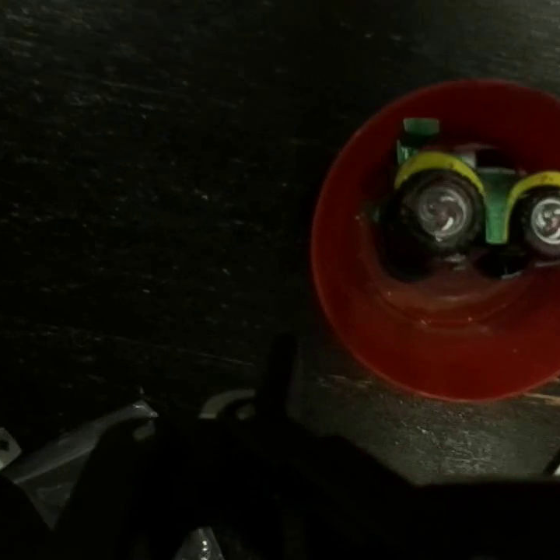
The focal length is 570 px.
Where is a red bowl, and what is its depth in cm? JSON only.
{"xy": [460, 349], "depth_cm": 24.9}
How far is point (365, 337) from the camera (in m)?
0.234
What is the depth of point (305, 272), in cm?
26.2
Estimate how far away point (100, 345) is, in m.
0.271
